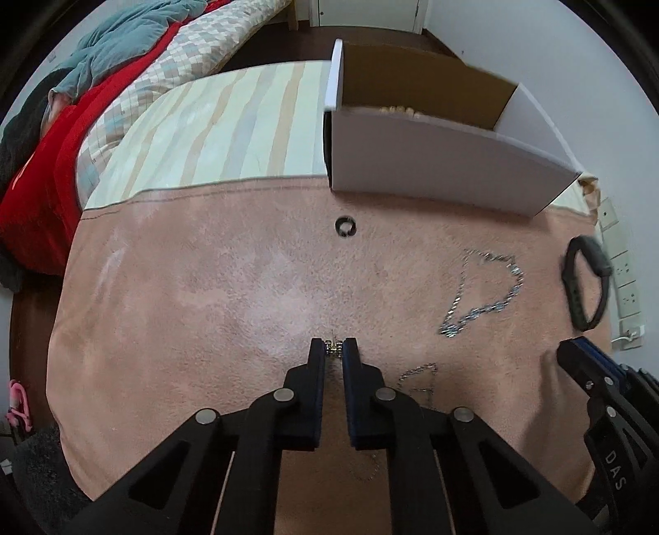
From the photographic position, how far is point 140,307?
0.142 meters

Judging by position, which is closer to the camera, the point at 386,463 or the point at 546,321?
the point at 386,463

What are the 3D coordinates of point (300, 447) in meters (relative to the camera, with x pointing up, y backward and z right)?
(-0.048, -0.060, -0.009)

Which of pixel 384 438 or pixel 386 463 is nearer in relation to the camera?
pixel 384 438

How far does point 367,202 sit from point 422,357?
0.346 feet

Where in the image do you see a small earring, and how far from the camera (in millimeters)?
(333, 347), 135 millimeters

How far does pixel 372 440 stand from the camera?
0.199 ft

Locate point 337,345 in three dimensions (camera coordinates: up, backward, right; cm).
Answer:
(-3.6, -13.5, 0.3)

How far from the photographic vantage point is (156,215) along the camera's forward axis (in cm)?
16.4

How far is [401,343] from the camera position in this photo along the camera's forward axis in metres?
0.136

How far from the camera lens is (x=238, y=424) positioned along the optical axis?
64mm

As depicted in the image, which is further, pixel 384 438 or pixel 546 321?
pixel 546 321

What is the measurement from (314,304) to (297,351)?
0.028 metres

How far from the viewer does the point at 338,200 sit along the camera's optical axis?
16.5cm

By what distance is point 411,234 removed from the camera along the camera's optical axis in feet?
0.516

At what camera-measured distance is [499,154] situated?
110 mm

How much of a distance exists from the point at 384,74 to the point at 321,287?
0.193 metres

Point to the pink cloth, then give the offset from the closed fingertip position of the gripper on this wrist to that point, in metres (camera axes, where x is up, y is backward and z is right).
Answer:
(206, 329), offset (0.004, -0.008, -0.076)

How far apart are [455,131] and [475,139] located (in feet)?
0.044
